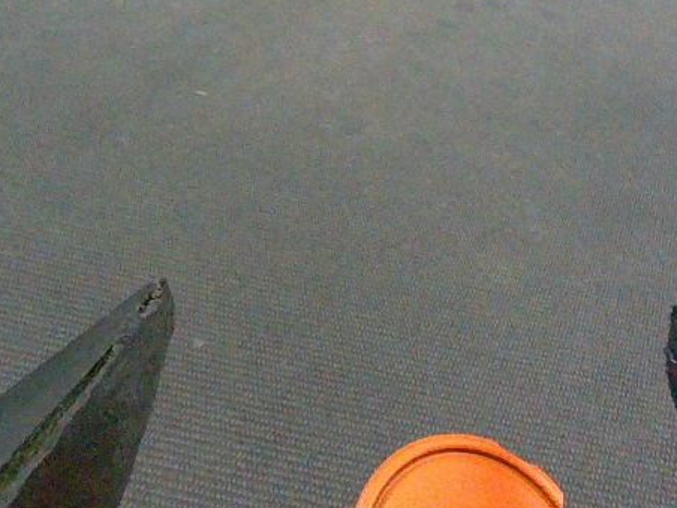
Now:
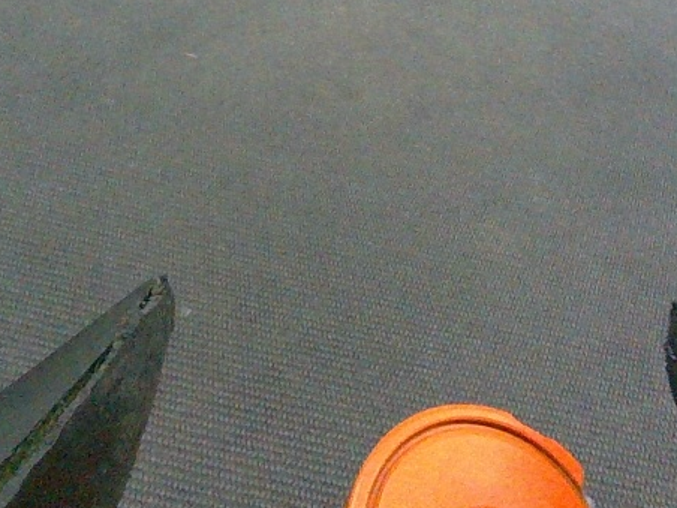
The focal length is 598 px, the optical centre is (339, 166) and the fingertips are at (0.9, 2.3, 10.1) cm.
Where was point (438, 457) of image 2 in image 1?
[434, 484]
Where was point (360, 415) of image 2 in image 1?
[364, 441]
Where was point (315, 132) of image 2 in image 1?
[320, 167]
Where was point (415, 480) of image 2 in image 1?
[411, 505]
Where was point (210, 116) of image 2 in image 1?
[220, 152]
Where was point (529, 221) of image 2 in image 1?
[526, 250]
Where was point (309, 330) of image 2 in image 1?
[315, 359]
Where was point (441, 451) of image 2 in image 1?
[433, 479]
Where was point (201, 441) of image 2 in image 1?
[214, 467]
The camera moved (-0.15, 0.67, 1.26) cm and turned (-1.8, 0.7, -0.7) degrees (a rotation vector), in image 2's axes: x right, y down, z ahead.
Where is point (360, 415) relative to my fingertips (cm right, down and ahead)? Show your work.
Same point in image 1: (364, 441)
Lens distortion: small
Without the rotation = (364, 441) rotated by (1.8, -0.7, 0.7) degrees = (353, 419)
Shift in x = 353 - 360 = -7 px, too small to triangulate
Estimated depth ~ 17.8 cm
Right of the camera = (x - centre x) * depth / focal length = (360 - 339) * 17.8 / 598 = 0.6 cm
Down from the camera = (y - centre y) * depth / focal length = (415 - 166) * 17.8 / 598 = 7.4 cm
From the fingertips = (right, down, depth) - fingertips = (0.6, 7.4, 17.8) - (0.9, 2.3, 10.1) = (-0.3, 5.1, 7.7) cm
Between the fingers? no
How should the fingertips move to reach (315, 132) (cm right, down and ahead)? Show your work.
Same point in image 1: (320, 167)
Lens distortion: small
Without the rotation = (320, 167) rotated by (1.8, -0.7, 0.7) degrees = (313, 148)
Shift in y = 148 - 132 = 16 px
Pixels from centre = 148 - 166 = -18 px
Depth = (focal length * move down - pixels from centre * move ahead) / shift = (598 * 0.67 - (-18) * 1.26) / 16 = (400.66 - (-22.68)) / 16 = 423.34 / 16 = 26.5 cm
Right of the camera = (x - centre x) * depth / focal length = (315 - 339) * 26.5 / 598 = -1.1 cm
Down from the camera = (y - centre y) * depth / focal length = (132 - 166) * 26.5 / 598 = -1.5 cm
From the fingertips = (right, down, depth) - fingertips = (-1.1, -1.5, 26.5) - (0.9, 2.3, 10.1) = (-2.0, -3.8, 16.4) cm
Between the fingers? no
